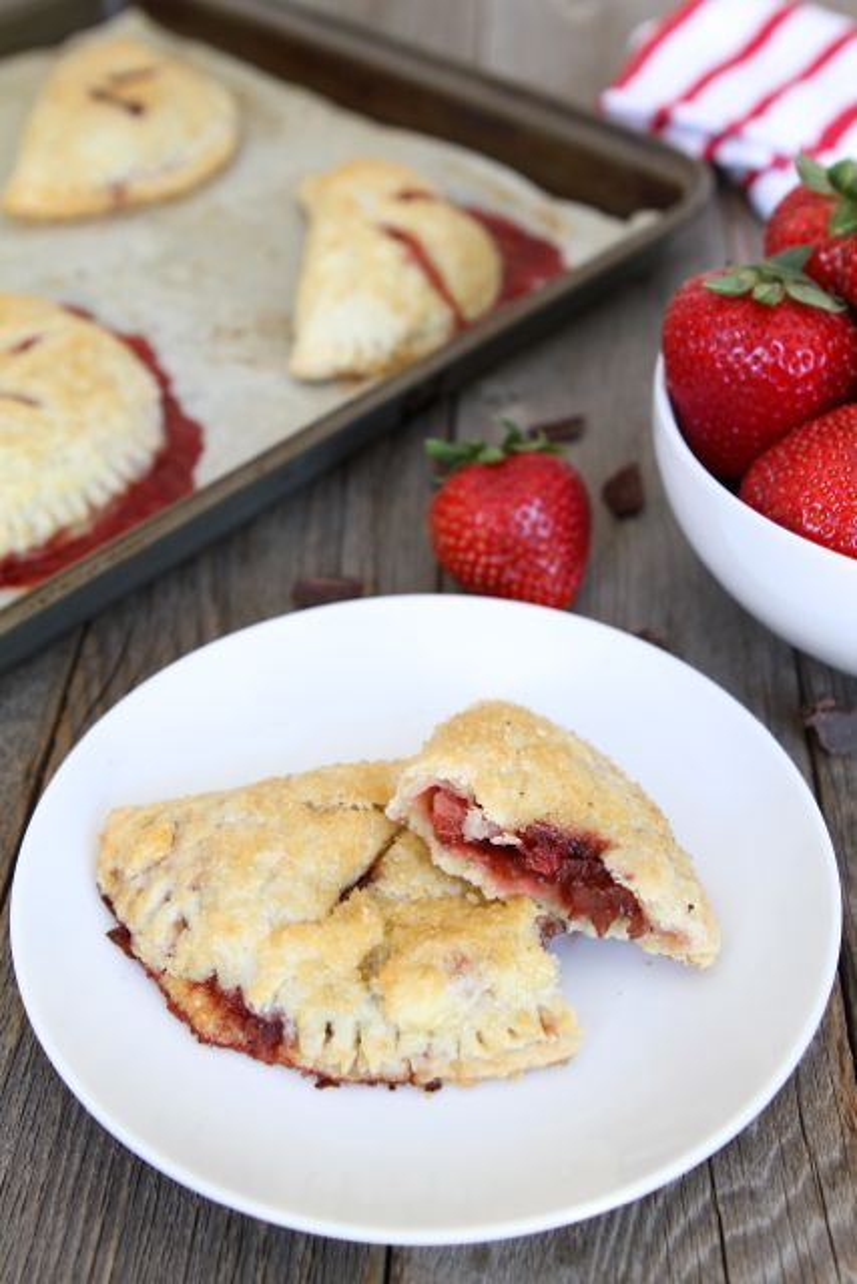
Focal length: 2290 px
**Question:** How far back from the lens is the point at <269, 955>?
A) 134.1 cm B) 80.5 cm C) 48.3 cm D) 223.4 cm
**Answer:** C

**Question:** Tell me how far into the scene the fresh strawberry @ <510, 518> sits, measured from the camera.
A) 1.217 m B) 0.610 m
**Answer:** B

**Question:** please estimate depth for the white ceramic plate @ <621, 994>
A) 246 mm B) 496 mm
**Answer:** B

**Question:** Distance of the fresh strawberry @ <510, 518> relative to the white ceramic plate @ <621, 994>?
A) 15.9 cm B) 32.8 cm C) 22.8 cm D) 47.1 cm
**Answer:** A

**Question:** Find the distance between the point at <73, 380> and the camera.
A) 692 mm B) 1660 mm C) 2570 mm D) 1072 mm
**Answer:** A

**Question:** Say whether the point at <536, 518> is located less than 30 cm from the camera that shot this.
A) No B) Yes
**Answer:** A

